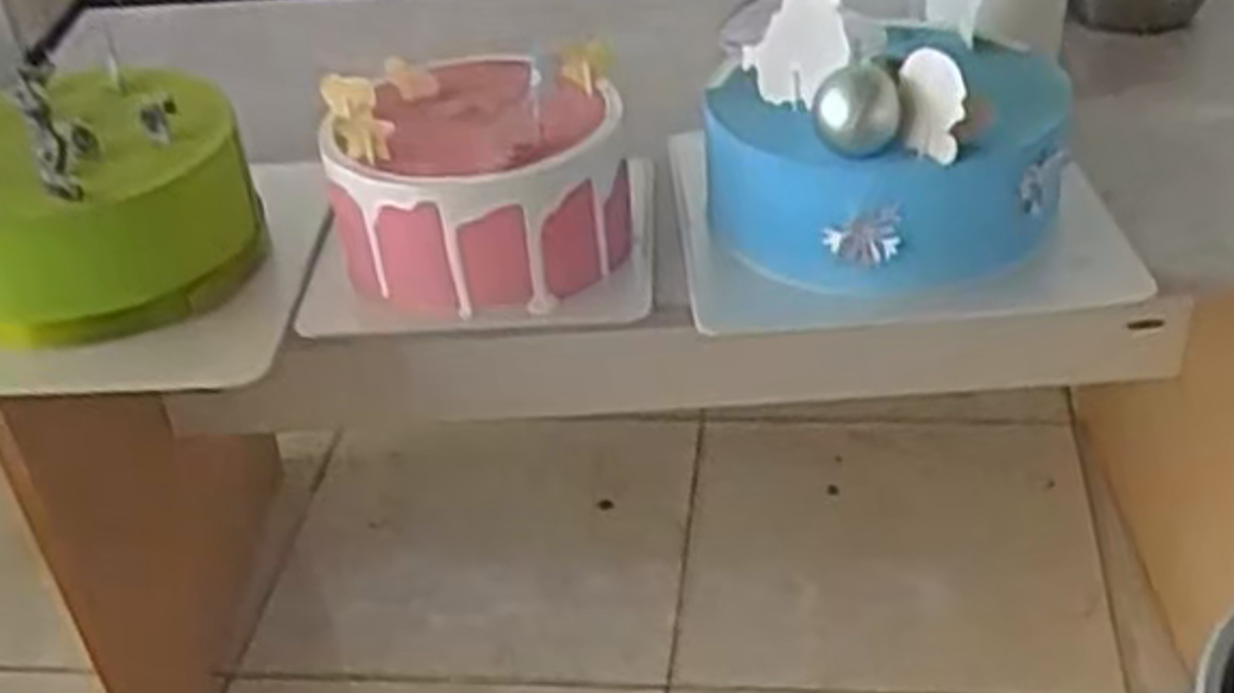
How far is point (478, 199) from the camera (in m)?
0.769
